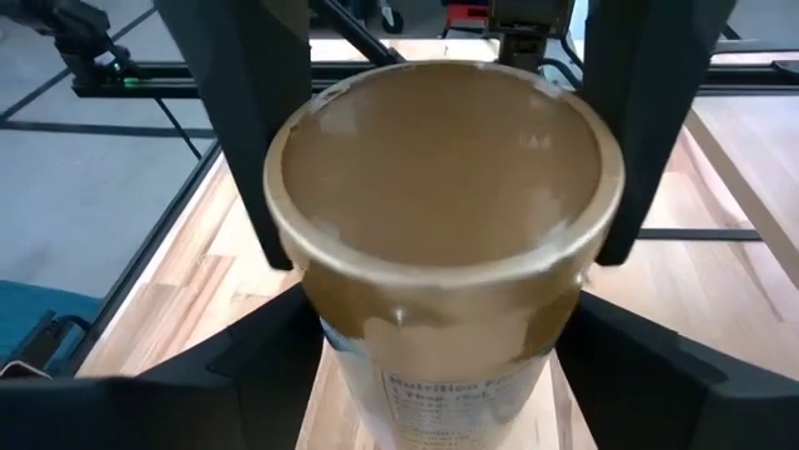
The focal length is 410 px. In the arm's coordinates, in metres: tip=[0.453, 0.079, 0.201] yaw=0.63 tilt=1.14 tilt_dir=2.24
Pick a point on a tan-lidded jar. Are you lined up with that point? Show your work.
Tan-lidded jar: pixel (445, 168)
Where the gripper would land if lowered straight down: (441, 298)
Gap right in the image ≈ 0.000 m
Gap up in the image ≈ -0.006 m (measured parallel to the ground, though from here the point appears above the landing spot)
Image right, in the arm's axes = (cos(yaw), sin(yaw)) = (cos(0.63), sin(0.63)) = (0.808, 0.589)
Image up, in the arm's axes = (-sin(yaw), cos(yaw)) = (-0.589, 0.808)
Move = gap right * image right + gap up * image up = 0.000 * (0.808, 0.589) + (-0.006) * (-0.589, 0.808) = (0.004, -0.005) m
New position = tip + move = (0.453, 0.079) + (0.004, -0.005) = (0.457, 0.074) m
Distance to move = sqrt(0.004^2 + (-0.005)^2) = 0.006 m
Lined up (within 0.02 m)? 0.006 < 0.02, so yes
